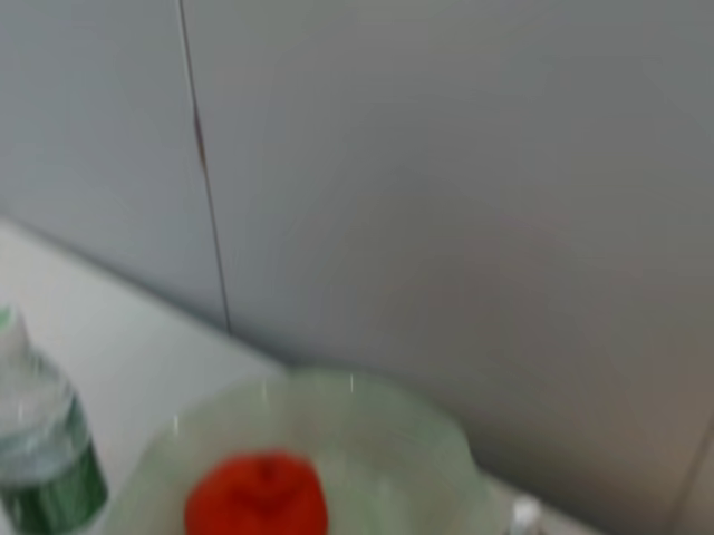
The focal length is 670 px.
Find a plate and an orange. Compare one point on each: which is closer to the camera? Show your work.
Plate: at (435, 447), depth ≈ 44.4 cm
Orange: at (258, 495), depth ≈ 39.1 cm
Depths: 39.1 < 44.4
Closer to the camera: orange
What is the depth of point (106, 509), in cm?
46.7
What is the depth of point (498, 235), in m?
0.392
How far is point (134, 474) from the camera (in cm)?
46.3
